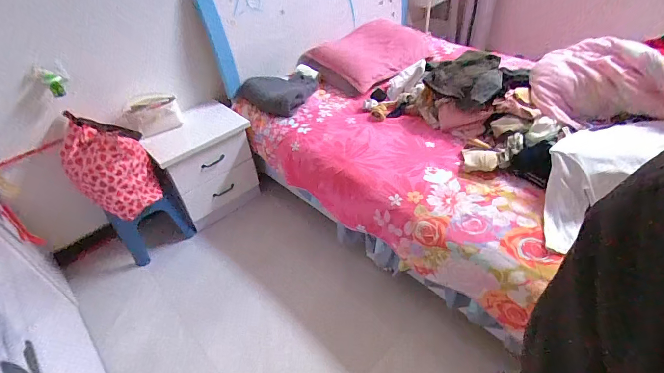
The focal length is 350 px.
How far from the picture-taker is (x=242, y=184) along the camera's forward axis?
5.842 ft

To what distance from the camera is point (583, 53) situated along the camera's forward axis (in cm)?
131.0

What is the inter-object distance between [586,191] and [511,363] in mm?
600

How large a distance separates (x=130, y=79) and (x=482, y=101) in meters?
1.51

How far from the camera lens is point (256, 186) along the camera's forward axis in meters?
1.84

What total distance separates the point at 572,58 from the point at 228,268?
5.503 ft

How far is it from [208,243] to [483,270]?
1.32 m

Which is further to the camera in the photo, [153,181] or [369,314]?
[153,181]

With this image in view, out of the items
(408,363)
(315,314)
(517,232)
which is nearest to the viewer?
(517,232)

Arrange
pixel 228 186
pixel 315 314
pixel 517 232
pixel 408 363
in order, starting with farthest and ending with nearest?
pixel 228 186 → pixel 315 314 → pixel 408 363 → pixel 517 232

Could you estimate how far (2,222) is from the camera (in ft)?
3.68

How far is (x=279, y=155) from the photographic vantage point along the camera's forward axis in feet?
5.37

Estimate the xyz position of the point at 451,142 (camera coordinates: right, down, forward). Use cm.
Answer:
(49.3, -18.1, 145.3)

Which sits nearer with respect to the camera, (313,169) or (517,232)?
(517,232)

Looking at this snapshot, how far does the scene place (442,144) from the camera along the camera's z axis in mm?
1454

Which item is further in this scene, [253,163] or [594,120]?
[253,163]

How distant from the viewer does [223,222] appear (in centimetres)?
182.4

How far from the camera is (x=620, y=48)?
1232 mm

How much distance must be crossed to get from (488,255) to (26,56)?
182.6 centimetres

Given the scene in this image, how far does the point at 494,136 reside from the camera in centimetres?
133.2

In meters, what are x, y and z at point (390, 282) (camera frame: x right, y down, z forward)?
(0.233, 0.383, 1.406)

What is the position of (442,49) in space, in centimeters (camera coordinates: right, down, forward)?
(65.9, -81.8, 209.8)

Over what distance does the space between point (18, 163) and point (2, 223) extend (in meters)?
0.32
